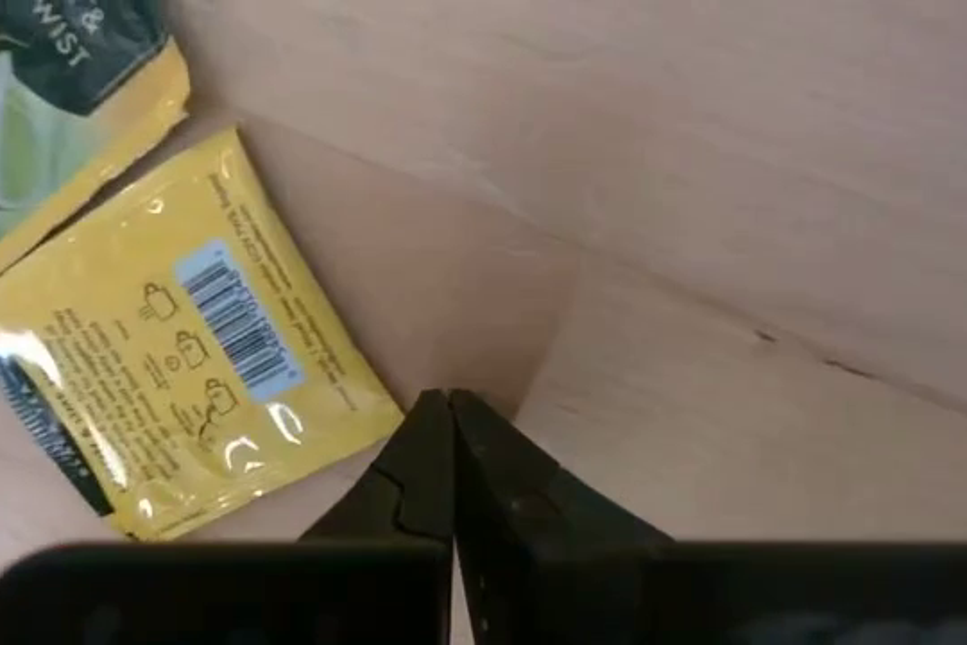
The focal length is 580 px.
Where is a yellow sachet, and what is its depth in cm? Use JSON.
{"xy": [176, 364], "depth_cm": 11.4}
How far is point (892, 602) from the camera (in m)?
0.036
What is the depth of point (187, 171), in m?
0.105
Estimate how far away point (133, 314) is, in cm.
11.3
